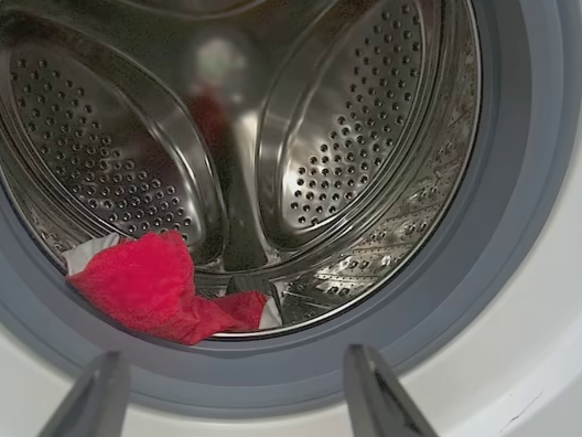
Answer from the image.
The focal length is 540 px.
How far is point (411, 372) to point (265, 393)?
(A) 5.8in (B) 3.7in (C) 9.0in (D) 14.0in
(B) 3.7in

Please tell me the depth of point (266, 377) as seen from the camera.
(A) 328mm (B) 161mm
(A) 328mm

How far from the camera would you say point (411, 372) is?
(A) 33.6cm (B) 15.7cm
(A) 33.6cm

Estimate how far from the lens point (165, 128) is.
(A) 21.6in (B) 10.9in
(A) 21.6in

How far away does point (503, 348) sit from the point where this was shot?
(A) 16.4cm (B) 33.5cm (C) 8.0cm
(B) 33.5cm

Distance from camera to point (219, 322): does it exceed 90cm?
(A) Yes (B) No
(B) No

